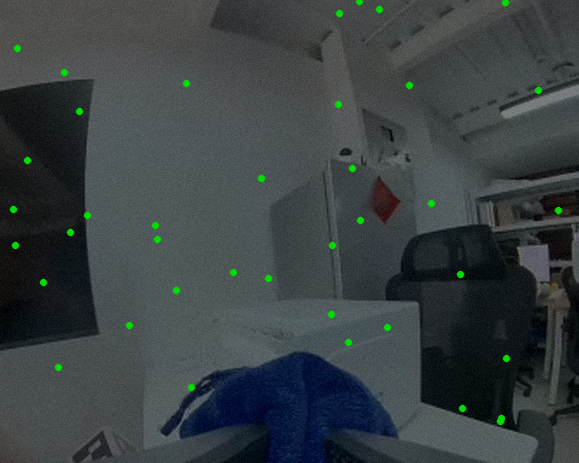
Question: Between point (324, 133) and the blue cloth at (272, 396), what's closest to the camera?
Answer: The blue cloth at (272, 396) is the nearer one.

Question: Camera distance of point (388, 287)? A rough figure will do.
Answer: It's 944 mm away.

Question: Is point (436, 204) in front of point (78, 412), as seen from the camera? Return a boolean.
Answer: False

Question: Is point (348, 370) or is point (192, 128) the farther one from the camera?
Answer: It would be point (192, 128).

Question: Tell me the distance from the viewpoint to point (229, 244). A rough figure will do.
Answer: About 1289 mm from the camera.

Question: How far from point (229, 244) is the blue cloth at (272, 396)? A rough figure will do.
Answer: Around 1232 mm, point to point.

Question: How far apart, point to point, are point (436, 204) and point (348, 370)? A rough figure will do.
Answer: ~1954 mm

